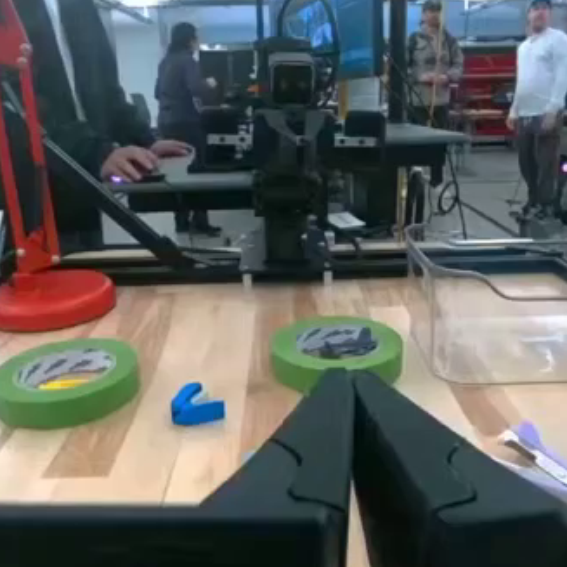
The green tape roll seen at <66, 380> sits 46.9 cm from the camera.
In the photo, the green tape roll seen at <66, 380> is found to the left of the gripper.
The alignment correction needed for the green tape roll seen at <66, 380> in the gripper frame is 20.3 cm left and 17.4 cm down.
